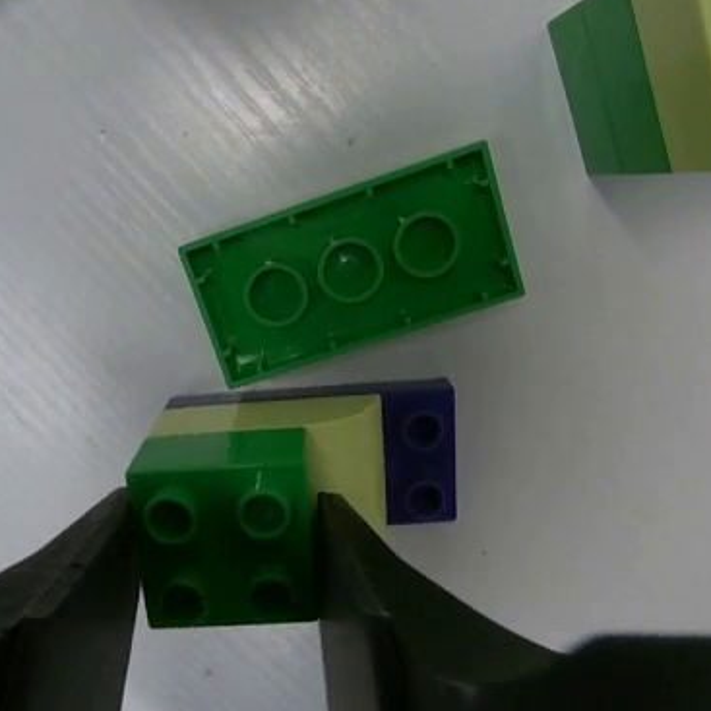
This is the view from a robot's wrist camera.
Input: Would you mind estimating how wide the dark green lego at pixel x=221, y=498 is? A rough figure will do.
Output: 3 cm
